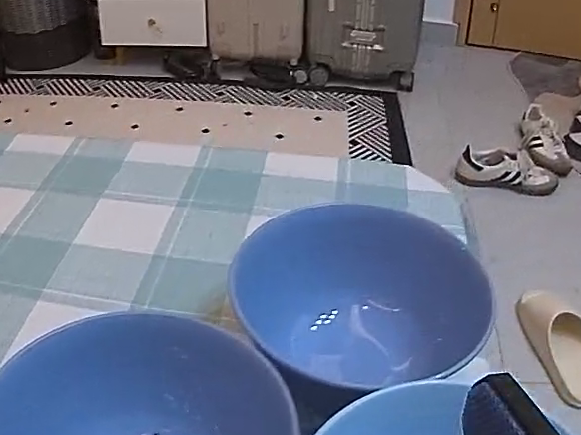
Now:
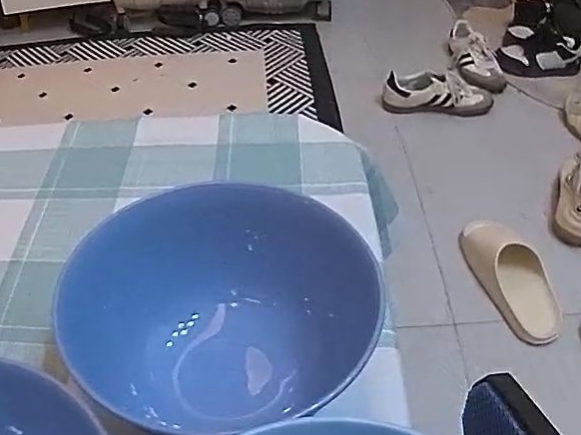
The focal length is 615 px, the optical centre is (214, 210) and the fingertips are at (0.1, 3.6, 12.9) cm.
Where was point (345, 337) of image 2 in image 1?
[454, 341]
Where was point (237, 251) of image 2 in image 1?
[369, 263]
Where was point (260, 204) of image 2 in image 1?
[391, 224]
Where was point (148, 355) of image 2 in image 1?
[293, 340]
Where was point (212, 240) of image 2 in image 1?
[349, 251]
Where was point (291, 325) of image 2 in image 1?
[410, 329]
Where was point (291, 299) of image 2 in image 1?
[412, 308]
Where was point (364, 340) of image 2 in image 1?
[470, 346]
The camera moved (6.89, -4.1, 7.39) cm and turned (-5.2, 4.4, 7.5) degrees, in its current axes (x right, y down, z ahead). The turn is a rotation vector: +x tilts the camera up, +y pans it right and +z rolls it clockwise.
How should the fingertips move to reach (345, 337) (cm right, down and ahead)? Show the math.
In image 1: (454, 341)
Lens distortion: significant, but it mostly cancels in the depth
With the camera's turn undone = (454, 341) rotated by (5.2, -4.4, -7.5) degrees = (409, 253)
Disparity in y = 253 - 337 = -84 px
Pixels from centre = 253 - 210 = 43 px
Depth = (focal length * move down - pixels from centre * move ahead) / disparity = (615 * (-4.1) - 43 * 7.39) / (-84) = (-2521.5 - 317.77) / (-84) = -2839.27 / (-84) = 33.8 cm
Right of the camera ~ 7.4 cm
Down from the camera ~ 7.2 cm
Offset = (right, down, depth) - fingertips = (7.4, 7.2, 33.8) - (0.1, 3.6, 12.9) = (7.3, 3.6, 20.9) cm
Is that point where the fingertips would close? no
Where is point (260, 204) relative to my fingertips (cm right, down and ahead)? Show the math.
In image 1: (391, 224)
Lens distortion: too large to triangulate
Depth ~ 37.6 cm
Right of the camera = (x - centre x) * depth / focal length = (260 - 214) * 37.6 / 615 = 2.8 cm
Down from the camera = (y - centre y) * depth / focal length = (204 - 210) * 37.6 / 615 = -0.4 cm
Offset = (right, down, depth) - fingertips = (2.8, -0.4, 37.6) - (0.1, 3.6, 12.9) = (2.7, -4.0, 24.7) cm
Is that point where the fingertips would close? no
